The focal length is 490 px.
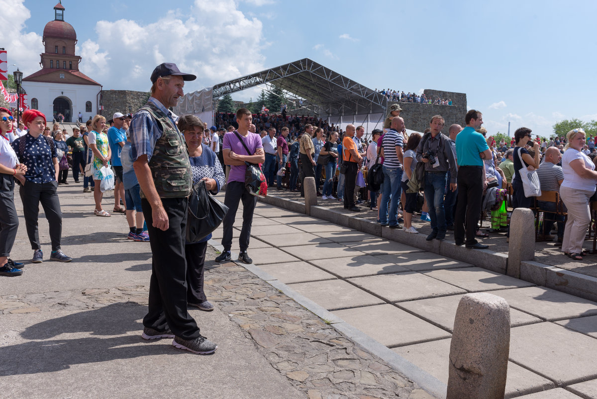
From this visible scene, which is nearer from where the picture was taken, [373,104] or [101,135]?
[101,135]

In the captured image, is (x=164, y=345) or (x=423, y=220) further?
(x=423, y=220)

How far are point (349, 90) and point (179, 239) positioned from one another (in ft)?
92.7

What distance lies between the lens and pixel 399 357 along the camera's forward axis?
126 inches

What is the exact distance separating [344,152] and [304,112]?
115 feet

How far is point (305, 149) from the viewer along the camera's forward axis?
11930mm

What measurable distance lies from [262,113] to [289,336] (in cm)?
3484

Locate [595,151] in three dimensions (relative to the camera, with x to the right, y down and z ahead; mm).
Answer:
(11884, -1932, 19500)

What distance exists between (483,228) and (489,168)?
102 centimetres

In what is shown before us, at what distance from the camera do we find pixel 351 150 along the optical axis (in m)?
10.0

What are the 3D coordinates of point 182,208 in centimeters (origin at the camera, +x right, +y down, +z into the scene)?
(-78, 6, 325)

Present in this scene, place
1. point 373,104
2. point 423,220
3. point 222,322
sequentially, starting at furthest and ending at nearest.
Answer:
point 373,104
point 423,220
point 222,322

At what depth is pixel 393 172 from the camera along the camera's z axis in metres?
7.69

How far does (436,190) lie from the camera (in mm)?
6883

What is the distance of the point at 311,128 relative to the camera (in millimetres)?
12672

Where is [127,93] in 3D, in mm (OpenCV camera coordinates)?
(-27079, -16664, 76938)

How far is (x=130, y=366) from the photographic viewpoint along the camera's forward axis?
295 cm

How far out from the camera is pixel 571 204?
6047mm

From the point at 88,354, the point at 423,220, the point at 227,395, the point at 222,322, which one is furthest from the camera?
the point at 423,220

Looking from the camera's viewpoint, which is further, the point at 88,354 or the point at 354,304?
the point at 354,304

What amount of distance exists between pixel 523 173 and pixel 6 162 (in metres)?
6.61

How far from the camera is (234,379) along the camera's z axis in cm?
285

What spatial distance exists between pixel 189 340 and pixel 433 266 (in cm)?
367
